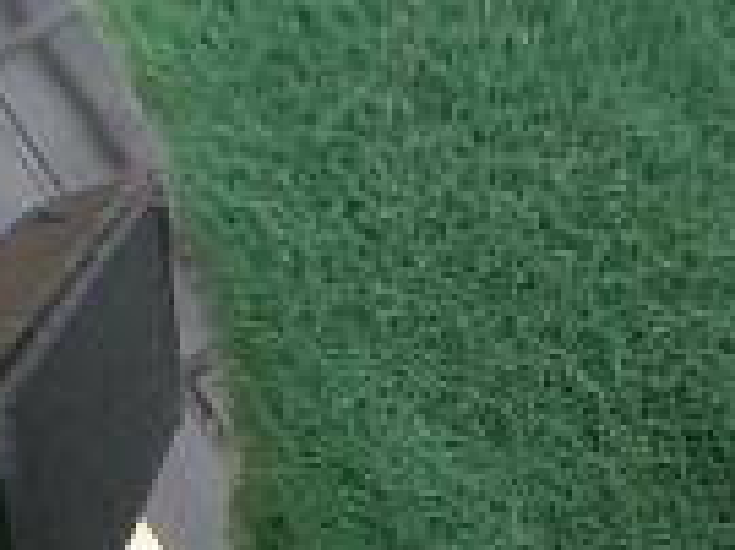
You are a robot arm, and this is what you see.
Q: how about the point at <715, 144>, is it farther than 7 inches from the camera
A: No.
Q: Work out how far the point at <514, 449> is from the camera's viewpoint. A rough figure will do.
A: 4 inches.
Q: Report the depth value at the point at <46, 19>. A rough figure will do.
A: 7 inches.
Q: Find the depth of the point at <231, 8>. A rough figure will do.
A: 3 inches.
